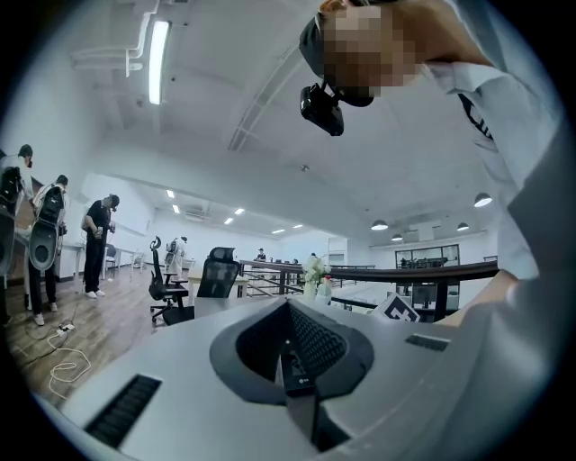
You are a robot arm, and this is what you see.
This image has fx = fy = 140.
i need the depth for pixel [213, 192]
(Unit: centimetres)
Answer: ~248.1 centimetres
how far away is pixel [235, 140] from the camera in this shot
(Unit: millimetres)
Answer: ~2392 millimetres
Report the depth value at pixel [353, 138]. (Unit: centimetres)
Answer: ~242.9 centimetres
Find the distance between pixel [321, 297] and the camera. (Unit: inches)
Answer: ~25.7 inches
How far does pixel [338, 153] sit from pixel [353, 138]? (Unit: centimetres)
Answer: ~53.4 centimetres
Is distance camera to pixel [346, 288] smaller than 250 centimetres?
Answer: no
